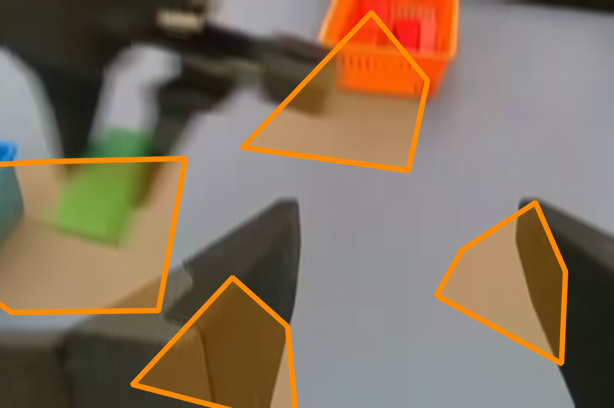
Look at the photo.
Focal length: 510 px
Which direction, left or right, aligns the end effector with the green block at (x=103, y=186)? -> left
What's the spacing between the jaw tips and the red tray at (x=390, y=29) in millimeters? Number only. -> 428
